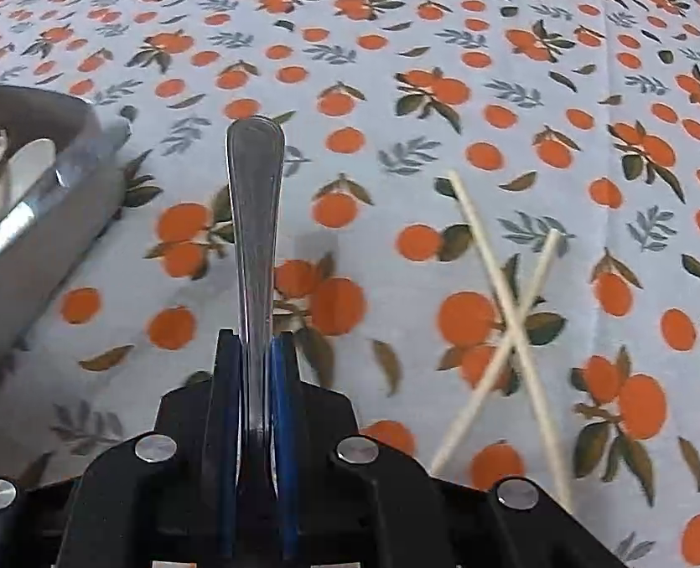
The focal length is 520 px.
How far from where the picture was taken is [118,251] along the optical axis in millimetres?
234

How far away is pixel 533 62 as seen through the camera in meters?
0.32

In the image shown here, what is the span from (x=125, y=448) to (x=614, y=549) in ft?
0.56

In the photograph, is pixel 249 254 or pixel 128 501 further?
pixel 249 254

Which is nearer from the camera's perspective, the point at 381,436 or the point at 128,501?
the point at 128,501

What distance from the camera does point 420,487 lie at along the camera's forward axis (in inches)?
3.06

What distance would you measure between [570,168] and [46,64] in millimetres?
401

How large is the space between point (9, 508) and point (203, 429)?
0.04m

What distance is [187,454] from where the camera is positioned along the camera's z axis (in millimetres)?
81

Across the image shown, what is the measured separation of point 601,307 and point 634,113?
0.16m

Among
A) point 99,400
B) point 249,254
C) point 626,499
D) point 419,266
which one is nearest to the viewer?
point 249,254

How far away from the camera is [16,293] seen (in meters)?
0.19

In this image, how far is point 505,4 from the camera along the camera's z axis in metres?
0.37

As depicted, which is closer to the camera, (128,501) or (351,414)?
(128,501)

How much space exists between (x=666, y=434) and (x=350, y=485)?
165 millimetres

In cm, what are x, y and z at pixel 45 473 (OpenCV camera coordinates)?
(-11.6, 8.0, 17.0)

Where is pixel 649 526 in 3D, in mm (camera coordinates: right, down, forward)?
(117, 94, 157)

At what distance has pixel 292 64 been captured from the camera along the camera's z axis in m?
0.32

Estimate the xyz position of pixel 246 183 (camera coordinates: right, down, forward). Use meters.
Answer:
(-0.031, -0.031, 0.152)

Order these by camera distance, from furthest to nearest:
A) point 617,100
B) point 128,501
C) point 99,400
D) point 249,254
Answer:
1. point 617,100
2. point 99,400
3. point 249,254
4. point 128,501

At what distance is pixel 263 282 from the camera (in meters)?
0.14

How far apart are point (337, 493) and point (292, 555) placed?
0.01 m

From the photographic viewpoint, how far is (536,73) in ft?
1.02
